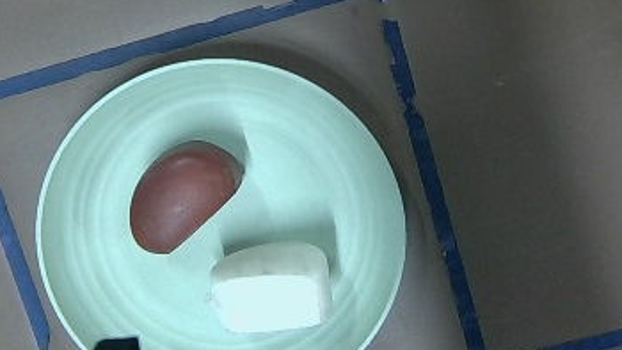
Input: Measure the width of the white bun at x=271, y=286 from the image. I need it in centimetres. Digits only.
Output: 6.4
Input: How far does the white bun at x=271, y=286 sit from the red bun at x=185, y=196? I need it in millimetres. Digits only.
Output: 65
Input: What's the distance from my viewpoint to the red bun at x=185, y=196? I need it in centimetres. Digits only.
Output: 42.5
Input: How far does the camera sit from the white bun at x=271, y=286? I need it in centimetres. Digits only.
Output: 43.0
